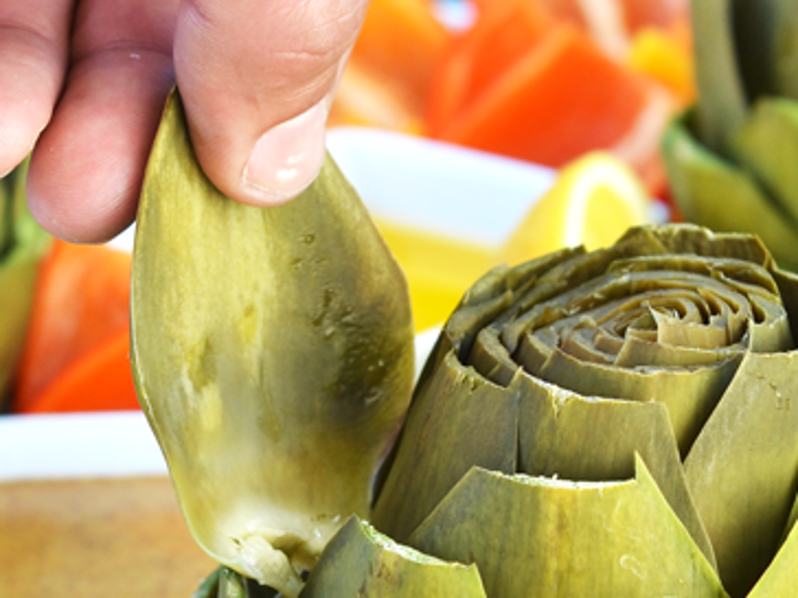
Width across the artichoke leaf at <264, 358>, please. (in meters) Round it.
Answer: Approx. 0.04 m
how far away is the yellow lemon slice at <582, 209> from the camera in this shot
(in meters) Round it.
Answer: Approx. 0.55 m
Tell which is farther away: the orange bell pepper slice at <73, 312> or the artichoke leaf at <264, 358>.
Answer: The orange bell pepper slice
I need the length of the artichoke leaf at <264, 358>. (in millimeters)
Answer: Approx. 68 mm
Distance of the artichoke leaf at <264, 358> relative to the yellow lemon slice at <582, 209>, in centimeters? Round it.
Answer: Approx. 15 cm
